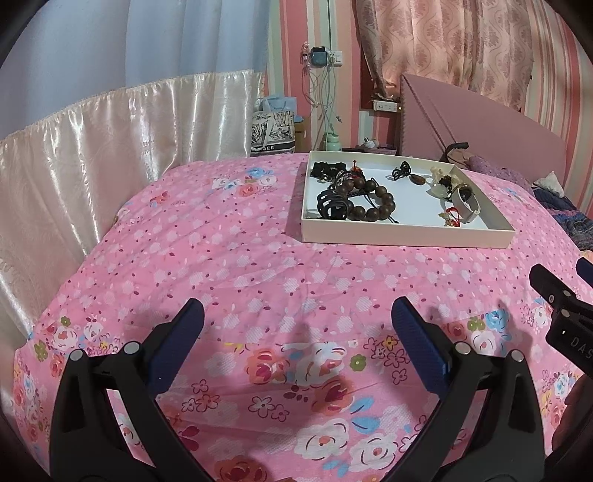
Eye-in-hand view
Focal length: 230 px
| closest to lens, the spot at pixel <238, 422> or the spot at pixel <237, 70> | spot at pixel <238, 422> |
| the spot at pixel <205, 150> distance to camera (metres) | 0.665 |
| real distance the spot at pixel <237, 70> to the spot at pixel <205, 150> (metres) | 0.308 |
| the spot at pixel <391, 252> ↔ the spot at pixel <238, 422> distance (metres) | 0.237 |
